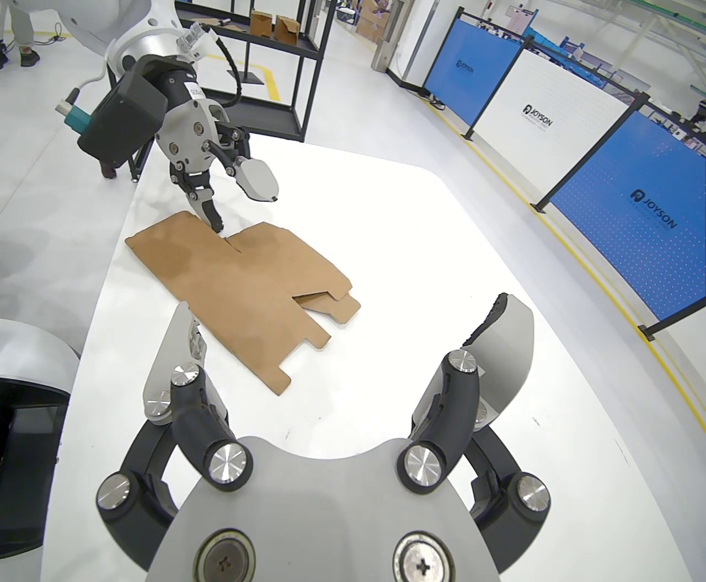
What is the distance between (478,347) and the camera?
3.54 inches

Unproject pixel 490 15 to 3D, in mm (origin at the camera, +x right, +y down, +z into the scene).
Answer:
(2154, -3673, 3083)

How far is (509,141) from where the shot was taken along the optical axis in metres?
2.79

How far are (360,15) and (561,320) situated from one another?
530.2 centimetres

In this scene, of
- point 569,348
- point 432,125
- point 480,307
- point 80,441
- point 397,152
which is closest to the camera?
point 80,441

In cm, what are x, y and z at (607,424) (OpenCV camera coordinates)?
(37.8, 17.9, 32.3)

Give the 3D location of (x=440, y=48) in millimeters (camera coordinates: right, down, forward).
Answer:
(1529, -3357, 3364)

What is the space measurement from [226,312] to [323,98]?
3.01 metres

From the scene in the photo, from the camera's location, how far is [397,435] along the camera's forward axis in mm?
246

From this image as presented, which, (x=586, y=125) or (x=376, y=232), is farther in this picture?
(x=586, y=125)

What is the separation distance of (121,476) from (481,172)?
10.784 ft

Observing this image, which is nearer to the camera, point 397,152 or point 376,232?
point 376,232

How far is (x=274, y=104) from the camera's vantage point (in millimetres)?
1450

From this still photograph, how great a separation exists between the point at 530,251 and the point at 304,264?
2.29 m

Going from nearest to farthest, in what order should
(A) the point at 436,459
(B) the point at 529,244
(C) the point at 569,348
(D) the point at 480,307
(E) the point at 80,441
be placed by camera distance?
1. (A) the point at 436,459
2. (E) the point at 80,441
3. (D) the point at 480,307
4. (C) the point at 569,348
5. (B) the point at 529,244

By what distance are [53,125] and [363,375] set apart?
2.17m

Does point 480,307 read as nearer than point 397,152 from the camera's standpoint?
Yes

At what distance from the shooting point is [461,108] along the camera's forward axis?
3296mm

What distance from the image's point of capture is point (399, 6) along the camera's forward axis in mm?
3189

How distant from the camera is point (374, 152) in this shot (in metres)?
2.15

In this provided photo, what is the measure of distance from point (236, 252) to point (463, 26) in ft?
15.35

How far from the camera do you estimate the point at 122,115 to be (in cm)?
17.2

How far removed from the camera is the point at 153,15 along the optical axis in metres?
0.22
